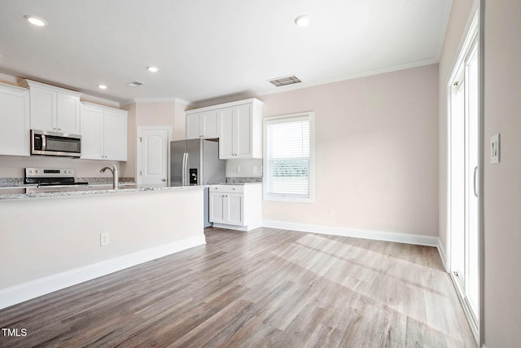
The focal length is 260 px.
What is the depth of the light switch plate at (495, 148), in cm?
121.2
